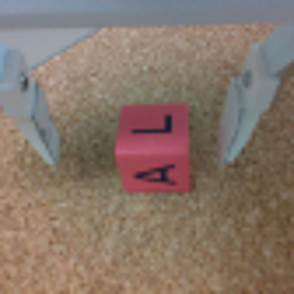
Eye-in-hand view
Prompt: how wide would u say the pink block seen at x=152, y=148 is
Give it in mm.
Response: ~34 mm

